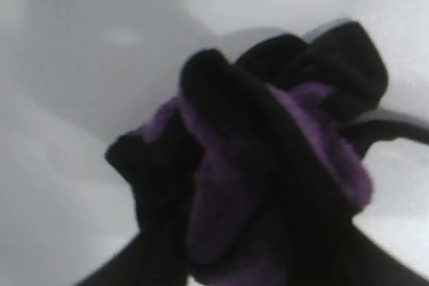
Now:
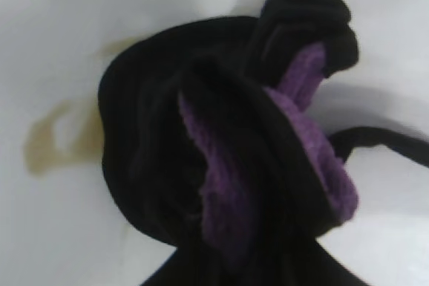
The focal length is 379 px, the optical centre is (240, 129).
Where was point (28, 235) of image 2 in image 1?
out of view
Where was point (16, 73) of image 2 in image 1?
out of view
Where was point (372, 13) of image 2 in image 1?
out of view
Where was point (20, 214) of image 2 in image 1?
out of view
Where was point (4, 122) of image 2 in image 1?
out of view
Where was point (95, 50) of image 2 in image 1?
out of view
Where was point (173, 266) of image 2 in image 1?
on the gripper
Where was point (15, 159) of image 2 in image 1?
out of view
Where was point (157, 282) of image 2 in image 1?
on the gripper
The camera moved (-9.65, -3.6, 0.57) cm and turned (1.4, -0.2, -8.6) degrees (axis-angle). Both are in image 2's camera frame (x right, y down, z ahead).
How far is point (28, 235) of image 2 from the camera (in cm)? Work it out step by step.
In image 1: out of view, so can't triangulate
Depth by eye ≈ 17.3 cm
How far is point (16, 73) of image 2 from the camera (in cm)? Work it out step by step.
In image 1: out of view, so can't triangulate
Depth by eye ≈ 14.9 cm
